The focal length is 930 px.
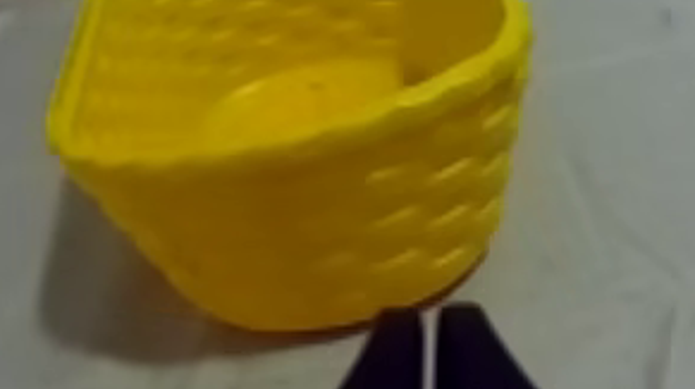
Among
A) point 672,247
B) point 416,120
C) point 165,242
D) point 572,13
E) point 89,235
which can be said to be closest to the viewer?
point 416,120

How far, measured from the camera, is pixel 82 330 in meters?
0.42

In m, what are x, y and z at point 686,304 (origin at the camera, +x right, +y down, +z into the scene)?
(0.138, 0.046, 0.359)

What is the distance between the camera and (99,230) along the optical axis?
0.48 m

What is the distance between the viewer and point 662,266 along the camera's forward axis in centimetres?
37.9

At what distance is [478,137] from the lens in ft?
1.10

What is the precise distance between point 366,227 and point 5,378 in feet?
0.64

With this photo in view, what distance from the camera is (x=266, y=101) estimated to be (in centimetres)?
52.7

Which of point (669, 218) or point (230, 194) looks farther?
point (669, 218)

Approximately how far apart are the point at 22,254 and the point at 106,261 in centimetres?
5.5

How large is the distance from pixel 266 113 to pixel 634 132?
0.20 metres

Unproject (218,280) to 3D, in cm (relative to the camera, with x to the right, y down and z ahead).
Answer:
(-5.1, 3.4, 36.1)

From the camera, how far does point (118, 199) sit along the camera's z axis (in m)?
0.33

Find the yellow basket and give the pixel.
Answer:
(292, 99)

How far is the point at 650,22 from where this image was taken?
1.726ft

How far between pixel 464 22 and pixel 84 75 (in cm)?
17.6

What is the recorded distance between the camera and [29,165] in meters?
0.54

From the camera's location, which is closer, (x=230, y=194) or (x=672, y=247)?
(x=230, y=194)
